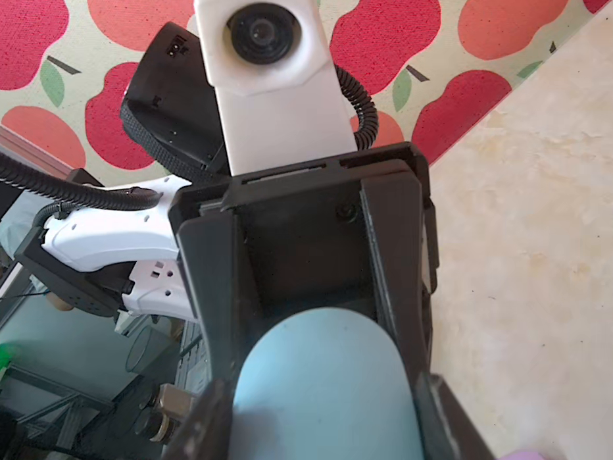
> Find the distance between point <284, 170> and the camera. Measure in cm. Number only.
16.9
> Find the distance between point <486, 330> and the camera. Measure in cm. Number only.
50.1
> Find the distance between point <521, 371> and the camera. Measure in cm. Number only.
45.5
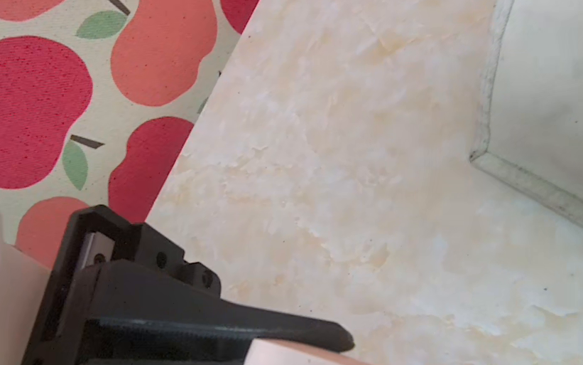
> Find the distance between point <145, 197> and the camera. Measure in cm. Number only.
73.6
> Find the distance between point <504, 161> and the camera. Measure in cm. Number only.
35.8
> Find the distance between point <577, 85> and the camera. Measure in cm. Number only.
27.0
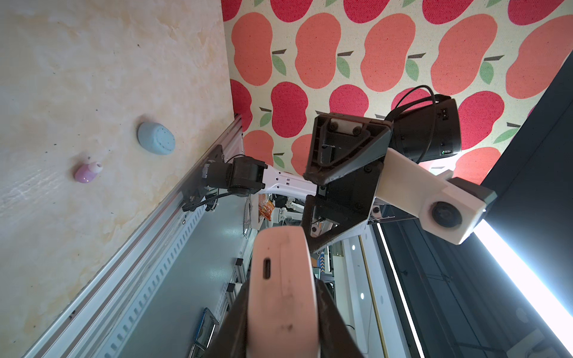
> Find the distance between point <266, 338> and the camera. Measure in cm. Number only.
6.9
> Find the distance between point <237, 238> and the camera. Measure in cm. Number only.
84.2
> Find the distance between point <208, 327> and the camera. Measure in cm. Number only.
57.1
